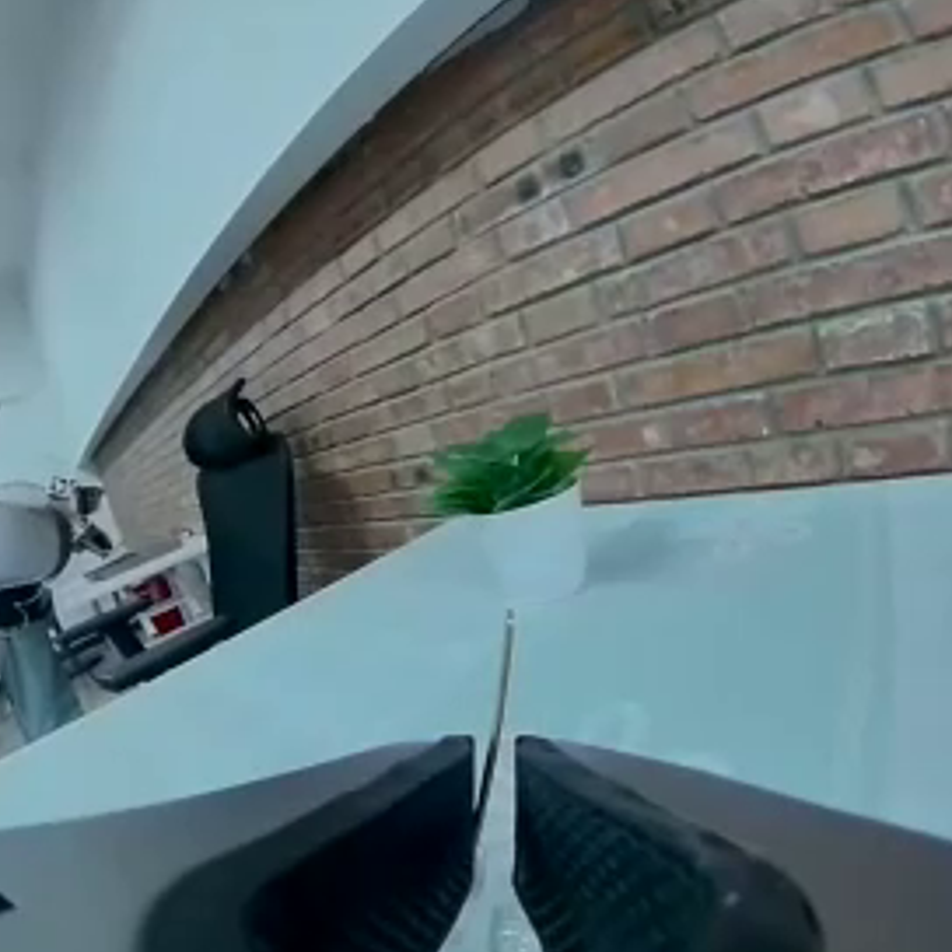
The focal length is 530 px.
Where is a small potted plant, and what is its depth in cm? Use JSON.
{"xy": [516, 474], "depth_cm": 45.2}
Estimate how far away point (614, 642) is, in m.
0.375
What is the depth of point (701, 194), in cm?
51.5
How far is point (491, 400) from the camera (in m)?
0.797
